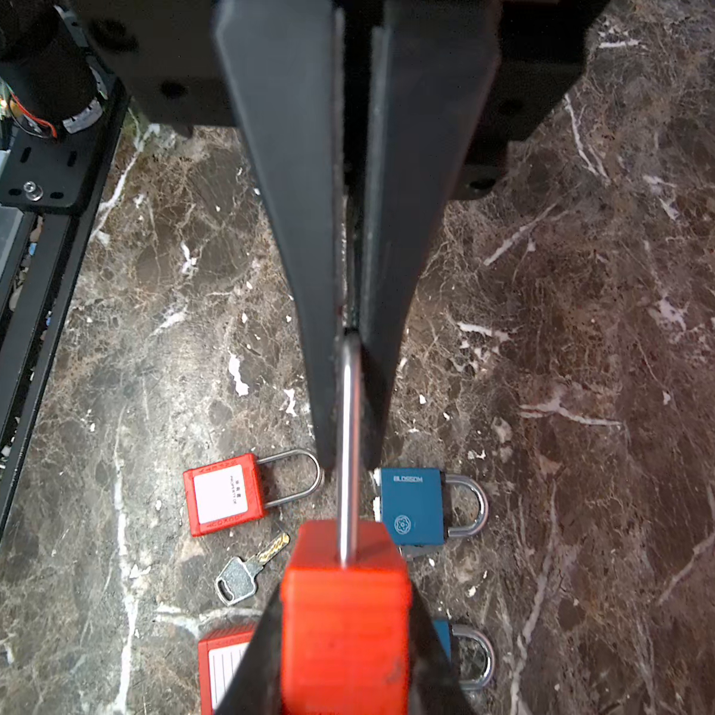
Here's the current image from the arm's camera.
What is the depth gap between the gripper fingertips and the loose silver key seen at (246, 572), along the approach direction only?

11.3 centimeters

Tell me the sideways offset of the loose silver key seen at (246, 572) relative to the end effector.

5.7 centimeters to the left

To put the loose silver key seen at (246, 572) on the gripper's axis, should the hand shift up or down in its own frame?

down

